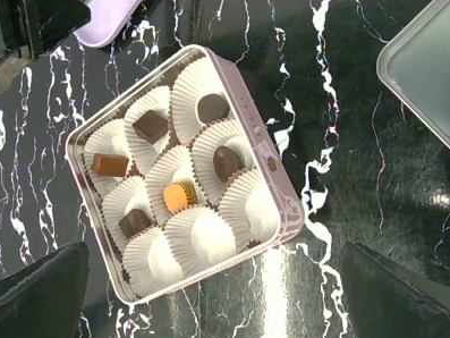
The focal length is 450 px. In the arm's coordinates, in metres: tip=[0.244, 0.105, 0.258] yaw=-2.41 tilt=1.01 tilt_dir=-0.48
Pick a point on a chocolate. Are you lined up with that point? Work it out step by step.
Chocolate: at (151, 127)
Going straight down, the gripper lands at: (363, 228)
Error right in the picture ≈ -0.194 m
Error up in the picture ≈ 0.099 m
Picture right, in the arm's axes = (cos(yaw), sin(yaw)) = (cos(-2.41), sin(-2.41)) = (-0.744, -0.668)
Picture up, in the arm's axes = (-sin(yaw), cos(yaw)) = (0.668, -0.744)
Move = error right * picture right + error up * picture up = -0.194 * (-0.744, -0.668) + 0.099 * (0.668, -0.744) = (0.210, 0.056) m
New position = tip + move = (0.244, 0.105) + (0.210, 0.056) = (0.454, 0.161) m
Distance to move = sqrt(0.210^2 + 0.056^2) = 0.217 m
Lined up (within 0.02 m)? 0.217 >= 0.02, so no
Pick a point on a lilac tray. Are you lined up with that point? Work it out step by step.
Lilac tray: at (113, 6)
Going straight down, the gripper lands at: (363, 228)
Error right in the picture ≈ -0.254 m
Error up in the picture ≈ 0.241 m
Picture right, in the arm's axes = (cos(yaw), sin(yaw)) = (cos(-2.41), sin(-2.41)) = (-0.744, -0.668)
Picture up, in the arm's axes = (-sin(yaw), cos(yaw)) = (0.668, -0.744)
Move = error right * picture right + error up * picture up = -0.254 * (-0.744, -0.668) + 0.241 * (0.668, -0.744) = (0.350, -0.010) m
New position = tip + move = (0.244, 0.105) + (0.350, -0.010) = (0.594, 0.095) m
Distance to move = sqrt(0.350^2 + (-0.010)^2) = 0.350 m
Lined up (within 0.02 m)? 0.350 >= 0.02, so no
